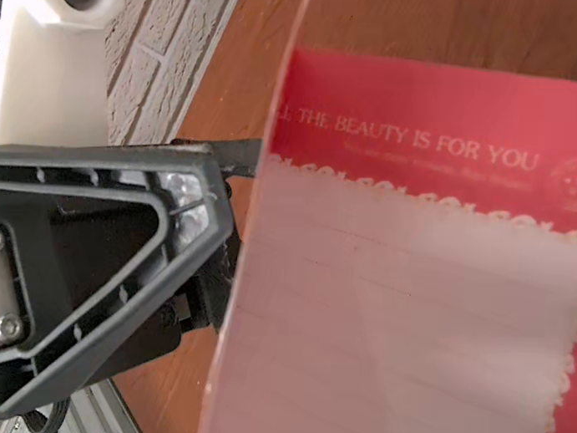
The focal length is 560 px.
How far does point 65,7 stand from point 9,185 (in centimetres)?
6.5

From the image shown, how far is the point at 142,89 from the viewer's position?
2.148ft

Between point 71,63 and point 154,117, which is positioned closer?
point 71,63

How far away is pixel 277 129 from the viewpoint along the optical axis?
0.394ft

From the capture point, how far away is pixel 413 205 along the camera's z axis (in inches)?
4.37

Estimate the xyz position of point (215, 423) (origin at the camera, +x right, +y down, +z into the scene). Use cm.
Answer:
(-1.6, 4.0, 11.7)

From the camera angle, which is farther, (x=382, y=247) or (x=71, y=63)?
(x=71, y=63)

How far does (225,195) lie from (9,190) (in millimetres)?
64

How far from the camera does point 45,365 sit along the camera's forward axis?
130 mm

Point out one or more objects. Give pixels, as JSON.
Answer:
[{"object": "letter", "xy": [393, 382]}]

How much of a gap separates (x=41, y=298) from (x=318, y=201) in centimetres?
7.6

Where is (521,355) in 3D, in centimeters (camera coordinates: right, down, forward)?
(3.9, 2.3, 10.7)

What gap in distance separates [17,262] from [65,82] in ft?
0.233

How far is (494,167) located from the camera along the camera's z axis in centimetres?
10.7

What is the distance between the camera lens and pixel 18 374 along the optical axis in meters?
0.134

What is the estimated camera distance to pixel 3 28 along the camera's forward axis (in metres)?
0.166

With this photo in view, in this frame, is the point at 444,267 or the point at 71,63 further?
the point at 71,63

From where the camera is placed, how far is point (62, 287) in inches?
5.62
